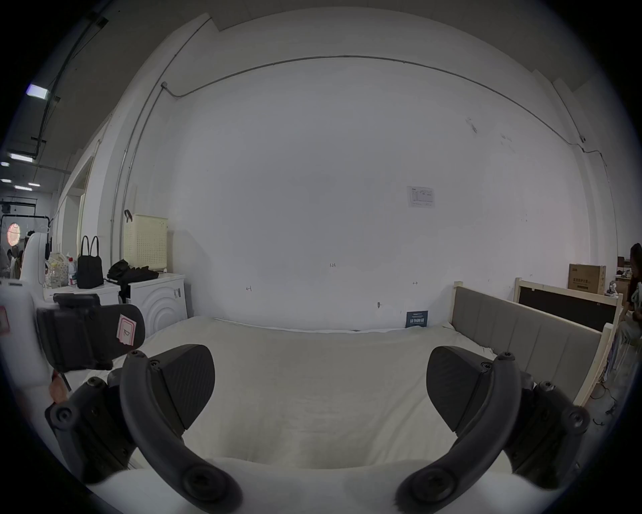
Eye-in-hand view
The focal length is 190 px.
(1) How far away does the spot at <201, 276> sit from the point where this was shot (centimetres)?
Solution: 145.6 cm.
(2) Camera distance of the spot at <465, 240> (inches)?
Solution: 48.5 in.
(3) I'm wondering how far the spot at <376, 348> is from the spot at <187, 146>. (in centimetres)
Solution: 248.3 cm.
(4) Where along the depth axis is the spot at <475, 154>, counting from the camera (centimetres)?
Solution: 119.2 cm.
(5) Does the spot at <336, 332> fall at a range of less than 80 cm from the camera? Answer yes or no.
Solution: No.
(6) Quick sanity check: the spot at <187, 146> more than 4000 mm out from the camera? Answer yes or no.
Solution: No.
